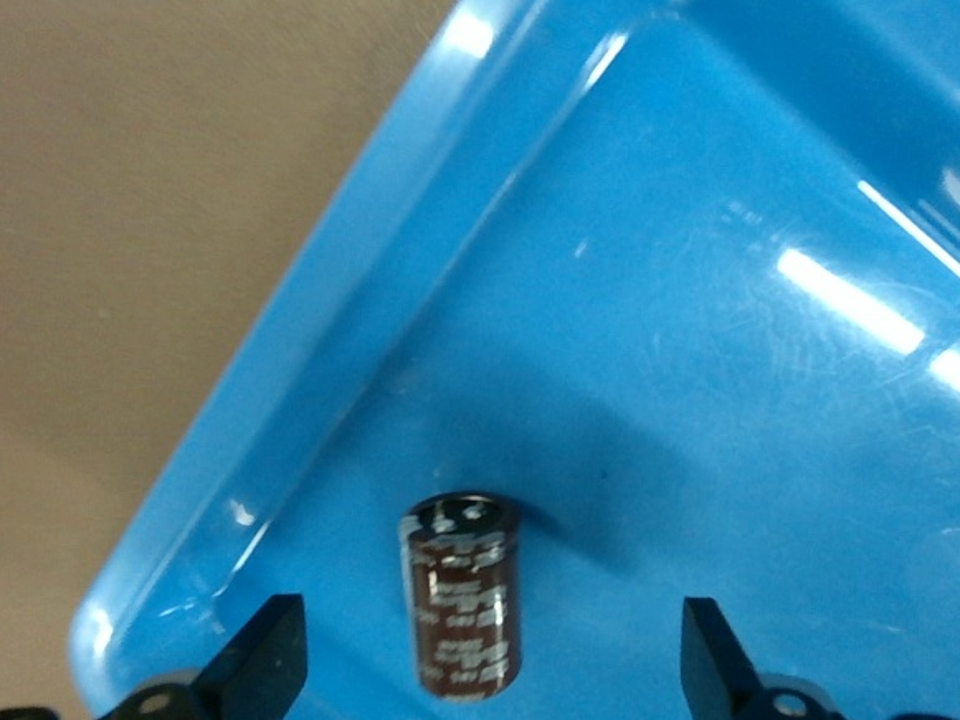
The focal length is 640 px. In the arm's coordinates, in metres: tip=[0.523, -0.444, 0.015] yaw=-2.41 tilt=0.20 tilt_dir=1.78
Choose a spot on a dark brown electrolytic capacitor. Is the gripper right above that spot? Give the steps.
Dark brown electrolytic capacitor: at (466, 603)
Where the gripper would land: (493, 632)
Offset right in the picture: about -0.003 m
Offset up in the picture: about 0.016 m
Picture right, in the arm's axes = (cos(yaw), sin(yaw)) = (cos(-2.41), sin(-2.41)) = (-0.744, -0.668)
Picture up, in the arm's axes = (-sin(yaw), cos(yaw)) = (0.668, -0.744)
Move = offset right * picture right + offset up * picture up = -0.003 * (-0.744, -0.668) + 0.016 * (0.668, -0.744) = (0.013, -0.010) m
Goal = tip + move = (0.523, -0.444) + (0.013, -0.010) = (0.536, -0.454) m
Length of the move = sqrt(0.013^2 + (-0.010)^2) = 0.016 m
Lined up (within 0.02 m)? 0.016 < 0.02, so yes
